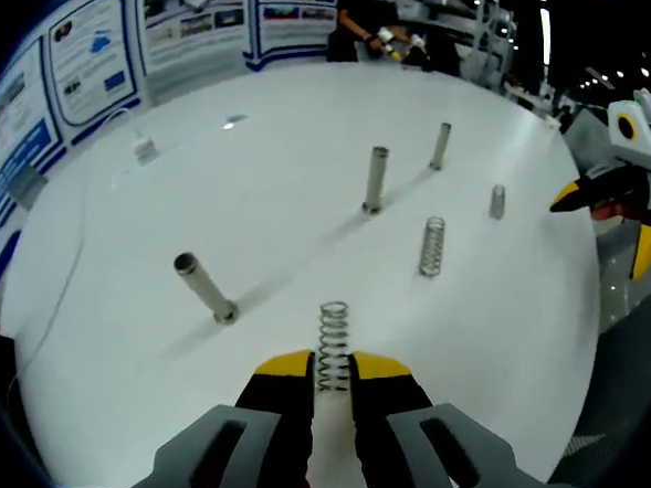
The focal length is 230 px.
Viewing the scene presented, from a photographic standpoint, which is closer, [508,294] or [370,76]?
[508,294]

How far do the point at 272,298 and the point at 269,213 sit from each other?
7.9 cm

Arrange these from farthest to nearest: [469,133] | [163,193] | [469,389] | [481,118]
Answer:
[481,118] → [469,133] → [163,193] → [469,389]

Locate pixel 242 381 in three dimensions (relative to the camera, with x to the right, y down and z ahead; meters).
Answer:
(-0.046, 0.076, 0.108)

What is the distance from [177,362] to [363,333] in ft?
0.385

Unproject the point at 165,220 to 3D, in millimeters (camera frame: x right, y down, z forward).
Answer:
(-157, -23, 191)

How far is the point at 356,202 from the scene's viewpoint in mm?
201

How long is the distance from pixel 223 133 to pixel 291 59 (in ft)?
7.196

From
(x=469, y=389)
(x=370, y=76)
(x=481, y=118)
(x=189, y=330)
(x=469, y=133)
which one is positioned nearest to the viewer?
(x=469, y=389)

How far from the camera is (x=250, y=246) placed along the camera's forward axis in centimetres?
17.0

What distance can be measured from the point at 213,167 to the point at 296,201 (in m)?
0.128

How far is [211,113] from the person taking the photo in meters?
0.402

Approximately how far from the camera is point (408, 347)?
0.399ft

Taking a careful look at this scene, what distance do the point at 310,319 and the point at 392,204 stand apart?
125 mm

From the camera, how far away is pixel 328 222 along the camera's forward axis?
0.186 m

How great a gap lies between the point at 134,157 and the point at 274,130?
27.1cm

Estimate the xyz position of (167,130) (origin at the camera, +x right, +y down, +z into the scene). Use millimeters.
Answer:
(-328, -234, 363)

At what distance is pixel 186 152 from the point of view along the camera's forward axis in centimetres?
28.1

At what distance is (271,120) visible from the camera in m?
0.336

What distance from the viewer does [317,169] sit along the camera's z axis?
23.6 cm

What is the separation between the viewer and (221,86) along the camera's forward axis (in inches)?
24.83

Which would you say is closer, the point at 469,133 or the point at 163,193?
the point at 163,193

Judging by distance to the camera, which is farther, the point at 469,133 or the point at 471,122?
the point at 471,122
